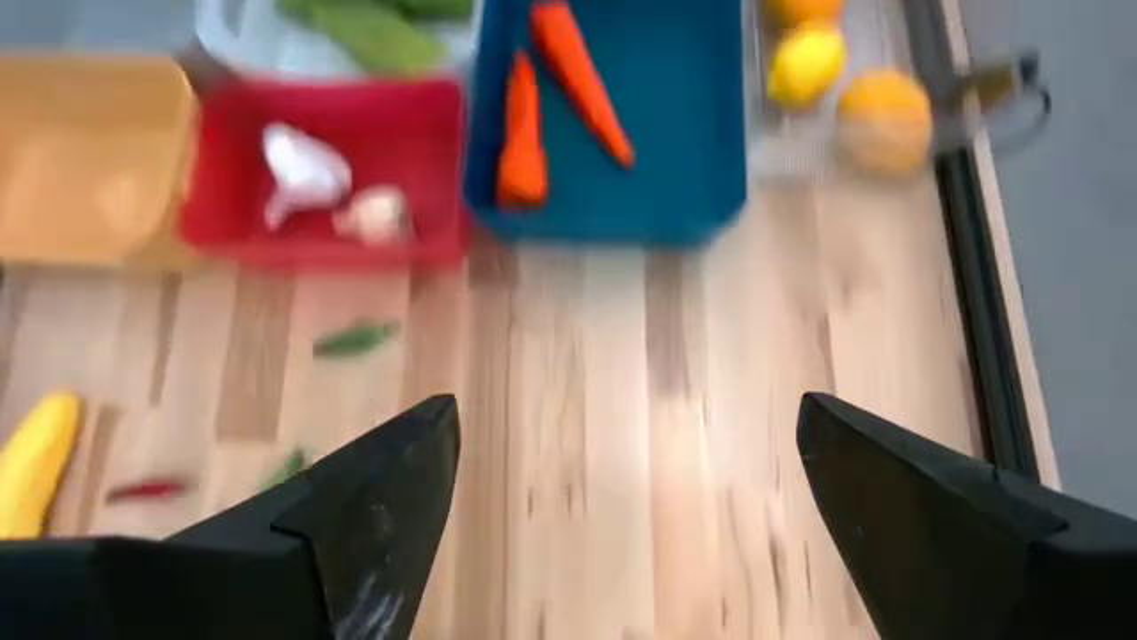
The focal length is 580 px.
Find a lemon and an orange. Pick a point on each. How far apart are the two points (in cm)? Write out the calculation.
Lemon: at (809, 64), depth: about 43.2 cm
Orange: at (883, 116), depth: about 40.4 cm
Difference across the image: about 6.4 cm
Depth difference = 43.2 - 40.4 = 2.8 cm
Distance = sqrt(difference across the image^2 + depth difference^2) = sqrt(6.4^2 + 2.8^2) = 7.0 cm
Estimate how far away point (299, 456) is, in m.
0.401
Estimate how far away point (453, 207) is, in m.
0.446
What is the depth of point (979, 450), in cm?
38.8
